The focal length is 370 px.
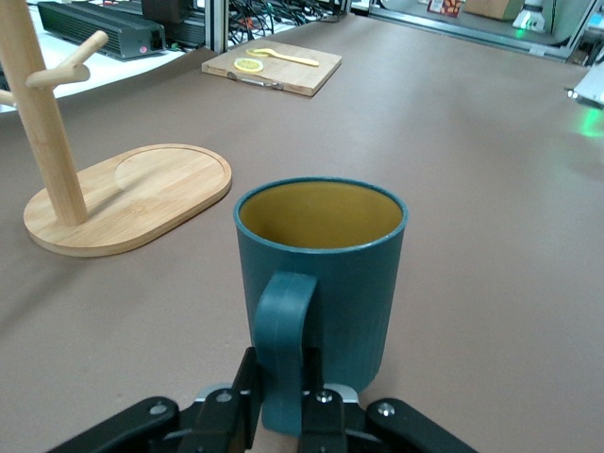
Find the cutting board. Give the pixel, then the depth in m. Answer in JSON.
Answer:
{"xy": [274, 68], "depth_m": 0.778}

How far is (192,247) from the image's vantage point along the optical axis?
0.340 meters

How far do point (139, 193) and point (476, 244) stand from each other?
368 millimetres

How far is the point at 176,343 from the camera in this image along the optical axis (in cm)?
26.0

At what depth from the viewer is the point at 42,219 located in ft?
1.063

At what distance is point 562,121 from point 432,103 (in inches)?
13.02

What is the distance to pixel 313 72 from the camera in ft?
2.619

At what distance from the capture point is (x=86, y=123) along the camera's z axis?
1.638 feet

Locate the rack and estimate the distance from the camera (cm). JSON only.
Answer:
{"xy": [104, 189], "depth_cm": 37.2}

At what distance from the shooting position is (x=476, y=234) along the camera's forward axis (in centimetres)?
42.6

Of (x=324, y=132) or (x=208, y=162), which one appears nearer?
(x=208, y=162)

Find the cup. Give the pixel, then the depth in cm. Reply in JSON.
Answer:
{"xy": [321, 274], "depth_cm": 13.5}

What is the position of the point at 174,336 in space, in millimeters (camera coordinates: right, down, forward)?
(-95, 77, 264)

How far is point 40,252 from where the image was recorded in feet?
1.005

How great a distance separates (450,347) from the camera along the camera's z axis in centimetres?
29.2

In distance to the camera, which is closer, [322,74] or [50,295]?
[50,295]

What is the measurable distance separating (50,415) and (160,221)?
180 mm

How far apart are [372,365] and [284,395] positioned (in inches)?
2.35

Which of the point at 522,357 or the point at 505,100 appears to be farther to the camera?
the point at 505,100

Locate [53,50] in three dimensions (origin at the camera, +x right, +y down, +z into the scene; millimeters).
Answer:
(-515, -369, 742)
